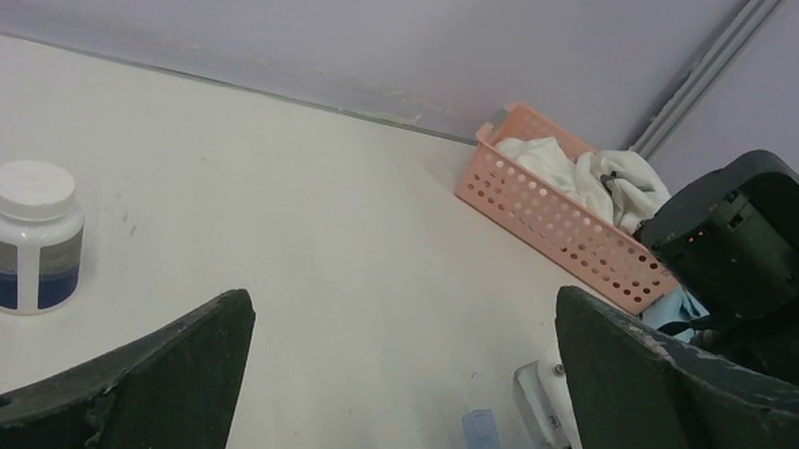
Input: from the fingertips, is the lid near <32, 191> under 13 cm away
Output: no
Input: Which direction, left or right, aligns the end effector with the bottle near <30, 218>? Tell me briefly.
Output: That's left.
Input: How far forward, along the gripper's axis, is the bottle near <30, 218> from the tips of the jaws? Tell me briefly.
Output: Around 10.6 cm forward.
